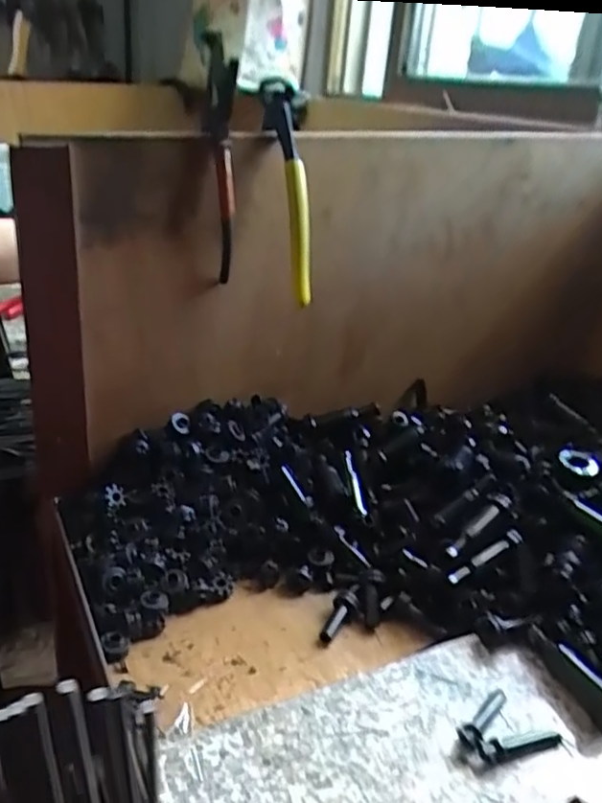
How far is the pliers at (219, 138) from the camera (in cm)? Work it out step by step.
Edge pixels: (221, 33), (225, 284)
True span across the line of sight ≈ 17.4 cm
Span in the image = √((225 - 221)² + (284 - 33)²) = 251 px
Focal length ≈ 670 px
Distance = focal length × true span / span in the image = 670 × 17.4 / 251 = 46.4 cm
